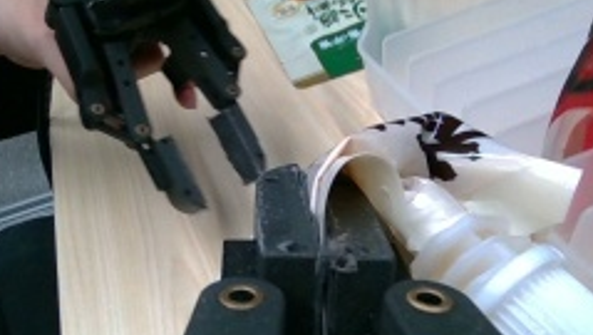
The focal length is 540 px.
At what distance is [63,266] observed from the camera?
312 mm

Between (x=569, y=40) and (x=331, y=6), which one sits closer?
(x=569, y=40)

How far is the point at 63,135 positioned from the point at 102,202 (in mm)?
97

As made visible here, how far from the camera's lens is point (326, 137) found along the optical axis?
1.188ft

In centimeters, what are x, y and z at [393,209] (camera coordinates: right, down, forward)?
(1.8, 0.8, 10.2)

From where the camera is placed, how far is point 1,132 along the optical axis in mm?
1264

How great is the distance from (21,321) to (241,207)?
0.527ft

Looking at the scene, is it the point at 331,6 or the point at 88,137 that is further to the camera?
the point at 331,6

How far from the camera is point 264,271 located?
76 millimetres

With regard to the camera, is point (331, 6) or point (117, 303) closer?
point (117, 303)

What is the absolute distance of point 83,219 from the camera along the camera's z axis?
1.114 ft

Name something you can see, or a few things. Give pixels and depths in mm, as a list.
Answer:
- white screw cap (527, 301): 86 mm

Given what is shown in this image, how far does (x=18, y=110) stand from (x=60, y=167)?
97.0 centimetres

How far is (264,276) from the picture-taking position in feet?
0.249

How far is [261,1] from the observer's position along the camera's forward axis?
520 mm

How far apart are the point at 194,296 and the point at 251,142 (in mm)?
87

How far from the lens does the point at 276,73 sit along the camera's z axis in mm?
430

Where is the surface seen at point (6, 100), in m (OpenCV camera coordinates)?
(-0.673, -0.155, 1.194)
